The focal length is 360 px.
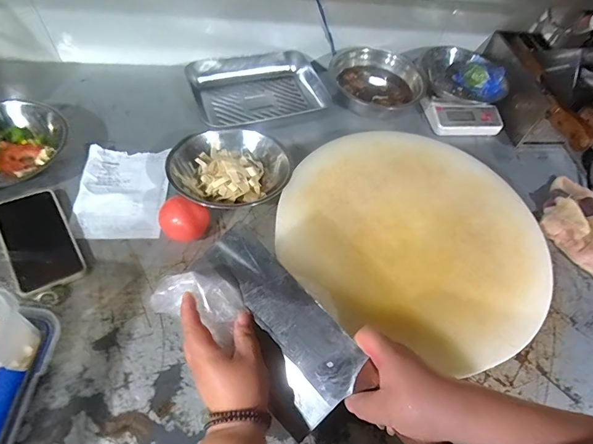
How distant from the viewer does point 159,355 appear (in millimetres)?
472

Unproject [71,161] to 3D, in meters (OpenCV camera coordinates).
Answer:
(-0.366, -0.099, 0.623)

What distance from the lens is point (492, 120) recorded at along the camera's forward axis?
75.3 cm

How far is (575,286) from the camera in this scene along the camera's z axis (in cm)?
56.8

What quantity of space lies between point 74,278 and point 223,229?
0.683 feet

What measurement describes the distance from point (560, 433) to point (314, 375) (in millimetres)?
201

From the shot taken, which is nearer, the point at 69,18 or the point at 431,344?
the point at 431,344

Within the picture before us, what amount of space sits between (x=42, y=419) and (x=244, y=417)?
27.1 centimetres

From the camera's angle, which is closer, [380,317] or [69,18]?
[380,317]

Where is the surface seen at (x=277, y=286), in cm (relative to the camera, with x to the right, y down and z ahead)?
(-1.9, 6.7, 38.3)

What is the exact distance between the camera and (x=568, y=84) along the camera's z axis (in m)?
0.661

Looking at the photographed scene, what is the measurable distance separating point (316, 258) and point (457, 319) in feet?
0.684

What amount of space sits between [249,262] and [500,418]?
265mm

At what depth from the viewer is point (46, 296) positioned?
1.624 feet

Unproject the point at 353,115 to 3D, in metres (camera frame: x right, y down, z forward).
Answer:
(0.120, -0.222, 0.753)

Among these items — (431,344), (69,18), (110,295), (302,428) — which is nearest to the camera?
(302,428)

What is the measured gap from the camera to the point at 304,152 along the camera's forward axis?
69.4 cm

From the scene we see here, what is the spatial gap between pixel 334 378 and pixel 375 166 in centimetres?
37.3

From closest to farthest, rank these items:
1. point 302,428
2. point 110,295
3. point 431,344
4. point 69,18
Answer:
point 302,428
point 431,344
point 110,295
point 69,18

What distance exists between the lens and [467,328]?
47.2 centimetres

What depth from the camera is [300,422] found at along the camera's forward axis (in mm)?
341

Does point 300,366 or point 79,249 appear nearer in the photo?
point 300,366

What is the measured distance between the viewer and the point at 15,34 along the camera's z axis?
71.4cm
